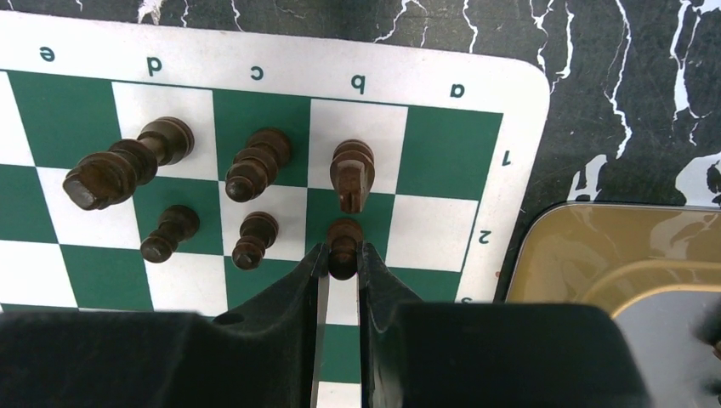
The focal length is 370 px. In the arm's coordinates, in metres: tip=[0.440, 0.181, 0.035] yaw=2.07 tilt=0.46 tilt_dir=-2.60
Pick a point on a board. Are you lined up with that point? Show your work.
Board: pixel (446, 110)
Where the gripper would land: (341, 251)
Offset right in the image ≈ 0.040 m
Offset up in the image ≈ 0.053 m
Image right, in the arm's axes = (cos(yaw), sin(yaw)) = (cos(2.07), sin(2.07)) = (-0.479, 0.878)
Image up, in the arm's axes = (-sin(yaw), cos(yaw)) = (-0.878, -0.479)
Move = offset right · image right + offset up · image up = 0.040 · (-0.479, 0.878) + 0.053 · (-0.878, -0.479) = (-0.066, 0.010) m
Target = tip + move = (0.440, 0.181) + (-0.066, 0.010) = (0.374, 0.191) m
Length of the move = √((-0.066)² + 0.010²) = 0.067 m
Lined up (within 0.02 m)? 0.067 ≥ 0.02, so no
